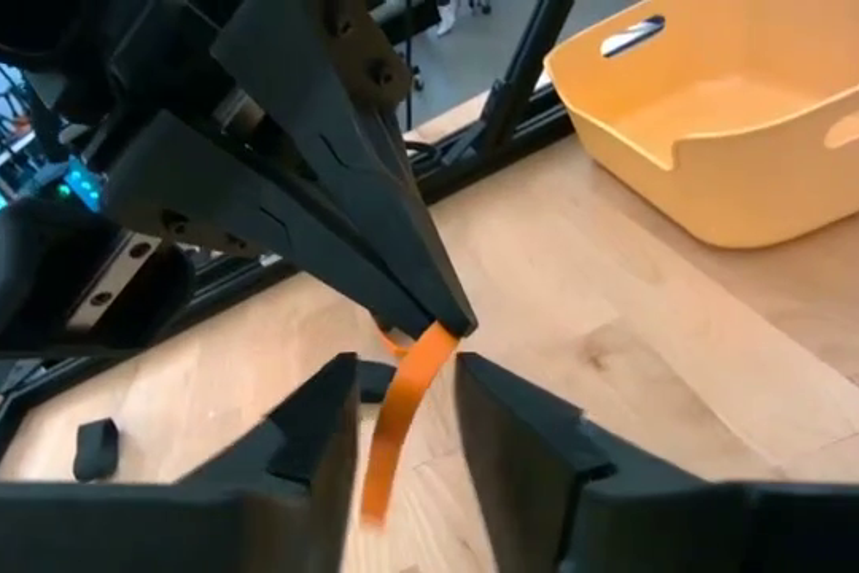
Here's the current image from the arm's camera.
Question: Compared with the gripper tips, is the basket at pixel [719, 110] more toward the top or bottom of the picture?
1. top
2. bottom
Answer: 1.

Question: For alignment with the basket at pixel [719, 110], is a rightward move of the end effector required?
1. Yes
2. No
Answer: 1.

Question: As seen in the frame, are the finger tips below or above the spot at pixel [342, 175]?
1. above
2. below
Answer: 2.

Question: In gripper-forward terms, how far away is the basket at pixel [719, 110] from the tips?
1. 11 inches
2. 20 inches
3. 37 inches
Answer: 1.

